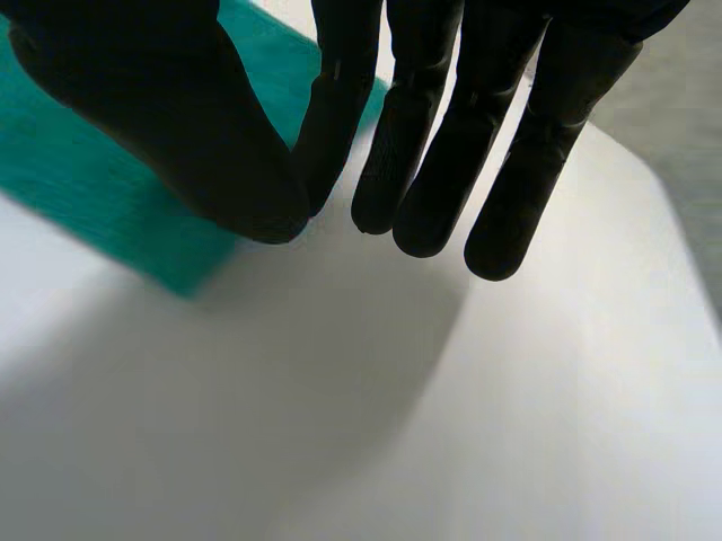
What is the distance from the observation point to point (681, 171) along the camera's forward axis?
1.792 feet

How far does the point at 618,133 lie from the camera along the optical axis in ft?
1.81

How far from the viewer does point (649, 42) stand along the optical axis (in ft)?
1.62

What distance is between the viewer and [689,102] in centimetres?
50.8

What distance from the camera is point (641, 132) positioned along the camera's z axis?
0.54 meters

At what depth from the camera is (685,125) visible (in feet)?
1.71

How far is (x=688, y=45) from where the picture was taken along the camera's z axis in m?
0.48

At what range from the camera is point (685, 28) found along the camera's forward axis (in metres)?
0.48

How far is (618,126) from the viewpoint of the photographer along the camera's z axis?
0.55 meters
